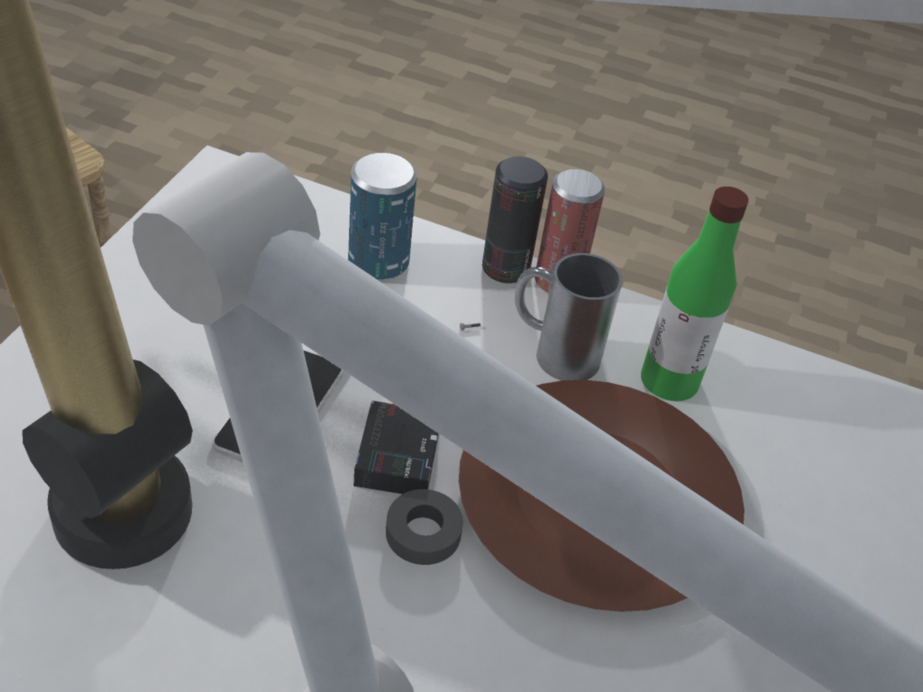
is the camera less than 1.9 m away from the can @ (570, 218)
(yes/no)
yes
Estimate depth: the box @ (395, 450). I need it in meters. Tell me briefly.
1.006 m.
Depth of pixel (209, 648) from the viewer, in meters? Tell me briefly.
I'd say 0.883 m.
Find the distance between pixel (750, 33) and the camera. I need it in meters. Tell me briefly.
About 3.481 m.
